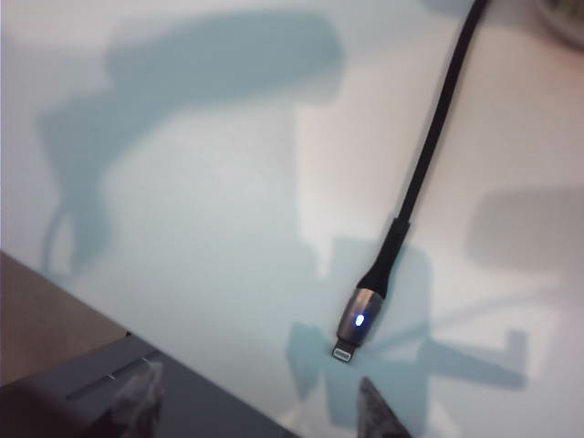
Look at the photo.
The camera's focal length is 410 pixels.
Of the spot at pixel [56, 211] and the spot at pixel [297, 214], the lower depth value goes to the spot at pixel [297, 214].
In this image, the depth of the spot at pixel [329, 213] is roughly 141mm.
For the spot at pixel [155, 142] versus the spot at pixel [400, 222], the deeper object is the spot at pixel [155, 142].
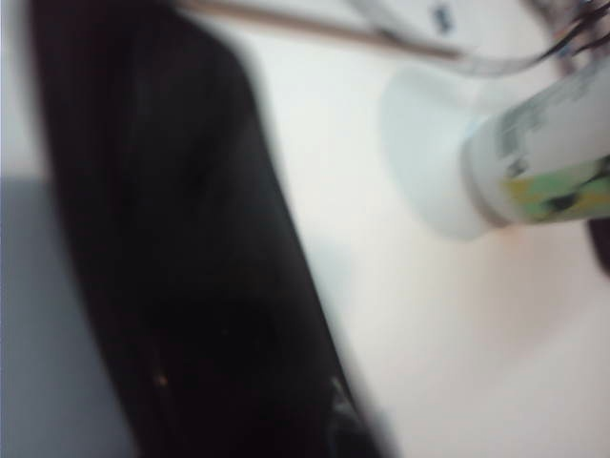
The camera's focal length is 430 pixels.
Of the spot at pixel [27, 205] and the spot at pixel [169, 66], the lower depth value goes to the spot at pixel [27, 205].
In this image, the depth of the spot at pixel [12, 171] is roughly 105mm.
For the spot at pixel [521, 267] versus the spot at pixel [366, 32], the deeper object is the spot at pixel [521, 267].
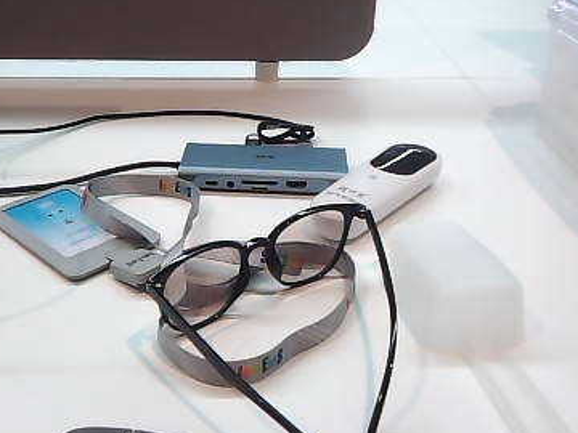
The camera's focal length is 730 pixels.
Of the spot at pixel [358, 76] and the spot at pixel [199, 430], the lower depth value goes to the spot at pixel [199, 430].
In this image, the depth of the spot at pixel [413, 31] is roughly 922mm.
For the spot at pixel [511, 310] versus the spot at pixel [506, 76], the deeper object is the spot at pixel [506, 76].
